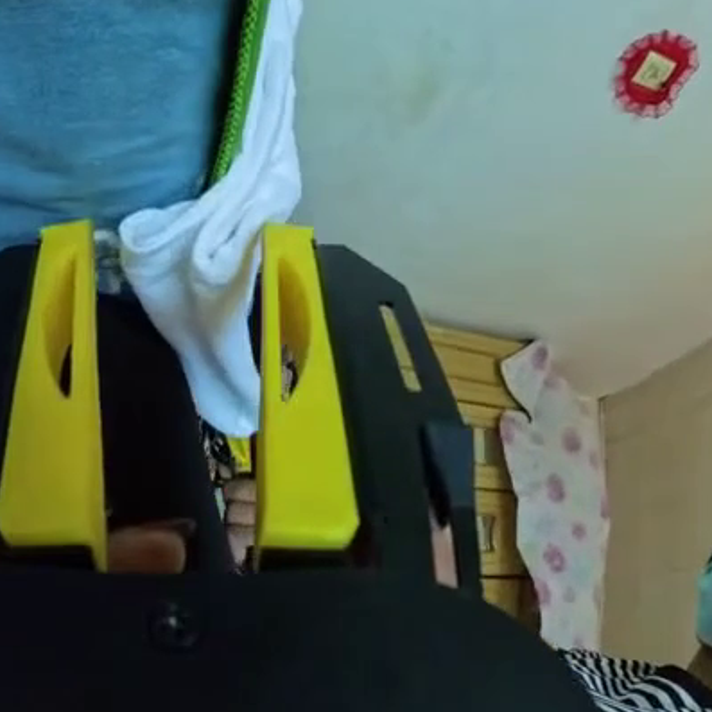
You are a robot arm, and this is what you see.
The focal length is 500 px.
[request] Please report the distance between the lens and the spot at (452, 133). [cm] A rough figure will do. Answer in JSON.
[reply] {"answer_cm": 159}
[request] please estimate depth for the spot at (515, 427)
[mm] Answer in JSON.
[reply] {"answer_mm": 2652}
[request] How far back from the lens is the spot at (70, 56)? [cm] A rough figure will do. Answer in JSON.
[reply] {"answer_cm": 12}
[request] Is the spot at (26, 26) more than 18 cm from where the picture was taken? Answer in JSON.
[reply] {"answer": false}
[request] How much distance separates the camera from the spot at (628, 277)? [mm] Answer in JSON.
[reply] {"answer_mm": 2337}
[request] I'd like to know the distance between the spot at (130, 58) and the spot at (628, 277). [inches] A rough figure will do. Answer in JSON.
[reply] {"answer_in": 104}
